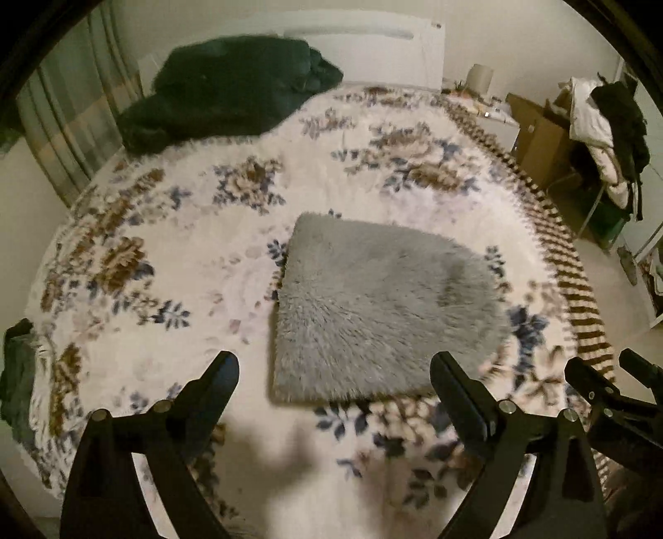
[INFO] the floral bed blanket at [166, 232] to the dark green bedding at [224, 87] dist: 56.9 cm.
[INFO] depth order the dark green bedding at [224, 87] vs the surface at [317, 102] - farther: The surface at [317, 102].
[INFO] the surface at [164, 174] to the surface at [259, 335] straight line: 58.8 cm.
[INFO] more remote of the surface at [333, 178] and the surface at [421, 228]: The surface at [333, 178].
[INFO] the floral bed blanket at [166, 232] distance from lens: 45.8 cm.
[INFO] range to the surface at [259, 335]: 36.0 cm.
[INFO] the surface at [237, 304] depth: 38.2 cm.
[INFO] depth at the surface at [205, 97]: 60.6 cm.
